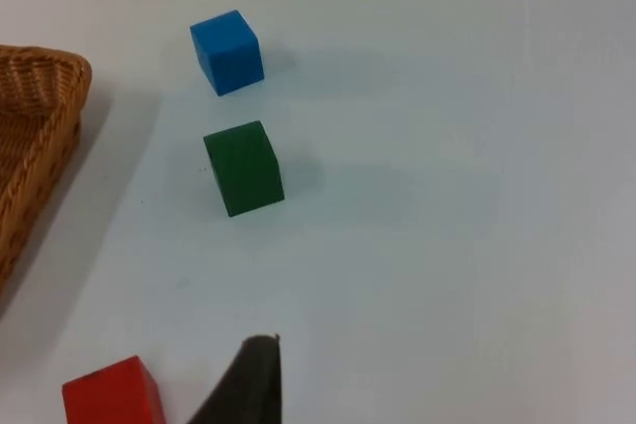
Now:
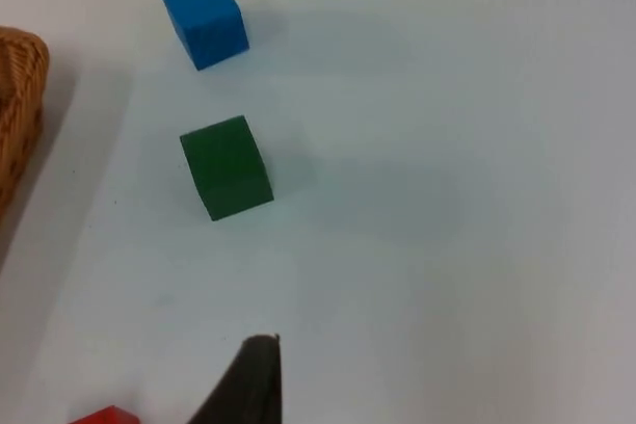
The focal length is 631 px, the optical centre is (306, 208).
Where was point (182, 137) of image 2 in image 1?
[205, 137]
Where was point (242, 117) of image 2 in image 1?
[259, 122]
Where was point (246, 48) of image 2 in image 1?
[262, 78]
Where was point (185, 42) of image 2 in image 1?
[209, 68]
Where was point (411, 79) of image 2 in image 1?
[407, 102]
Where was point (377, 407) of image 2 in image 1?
[379, 373]
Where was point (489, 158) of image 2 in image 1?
[478, 165]
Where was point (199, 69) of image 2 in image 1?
[219, 94]
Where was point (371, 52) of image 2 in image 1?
[372, 81]
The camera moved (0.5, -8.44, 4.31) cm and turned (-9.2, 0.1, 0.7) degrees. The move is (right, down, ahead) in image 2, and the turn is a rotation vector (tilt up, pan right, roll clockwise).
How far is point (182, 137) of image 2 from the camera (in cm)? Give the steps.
In image 1: (205, 137)
Lens distortion: small
Corrected for the turn = (205, 137) rotated by (9.2, -0.1, -0.7) degrees = (199, 33)
Shift in y = 33 - 137 = -104 px
Pixels from centre = 33 - 208 = -175 px
Depth = (focal length · move down - pixels from centre · move ahead) / shift = (631 · (-8.44) - (-175) · 4.31) / (-104) = (-5325.64 - (-754.25)) / (-104) = -4571.39 / (-104) = 44.0 cm
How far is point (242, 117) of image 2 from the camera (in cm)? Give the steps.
In image 1: (259, 122)
Lens distortion: small
Corrected for the turn = (259, 122) rotated by (9.2, -0.1, -0.7) degrees = (254, 16)
Shift in y = 16 - 117 = -101 px
Pixels from centre = 16 - 208 = -192 px
Depth = (focal length · move down - pixels from centre · move ahead) / shift = (631 · (-8.44) - (-192) · 4.31) / (-101) = (-5325.64 - (-827.52)) / (-101) = -4498.12 / (-101) = 44.5 cm
